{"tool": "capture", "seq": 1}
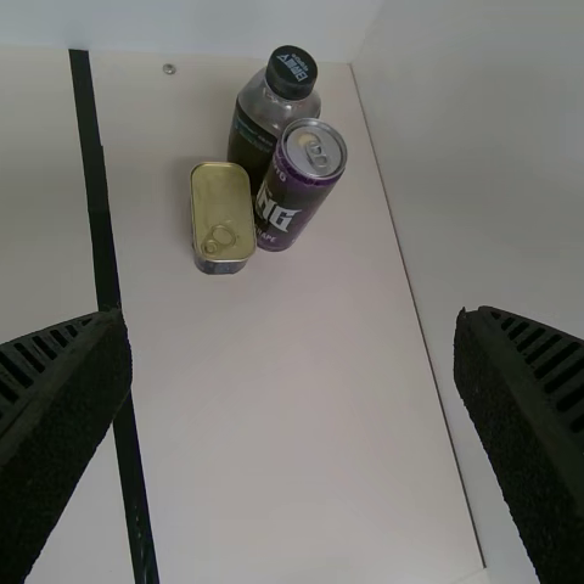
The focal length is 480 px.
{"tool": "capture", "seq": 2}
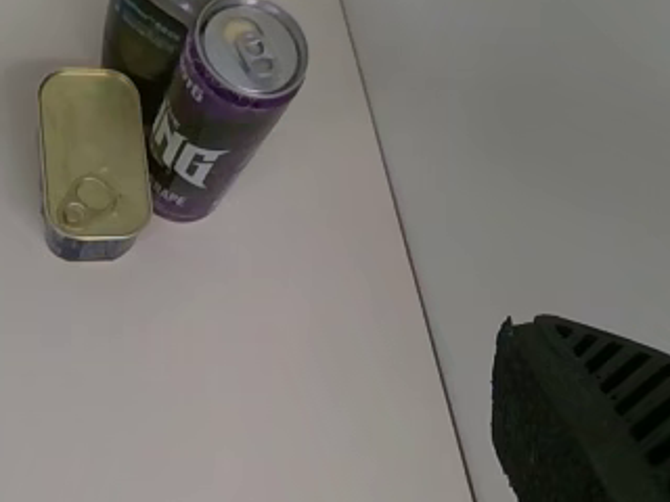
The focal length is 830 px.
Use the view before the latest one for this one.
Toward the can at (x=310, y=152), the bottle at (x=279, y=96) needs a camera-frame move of 0.026 m right, 0.049 m down and 0.012 m back.
